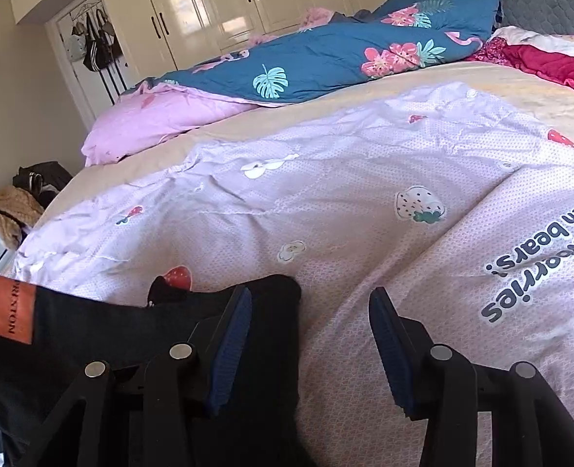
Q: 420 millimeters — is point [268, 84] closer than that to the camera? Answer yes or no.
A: no
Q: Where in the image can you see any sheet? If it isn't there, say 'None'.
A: [409, 217]
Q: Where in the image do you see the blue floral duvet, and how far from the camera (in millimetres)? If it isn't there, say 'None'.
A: [336, 51], 750 millimeters
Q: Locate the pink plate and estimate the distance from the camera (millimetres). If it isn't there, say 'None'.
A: None
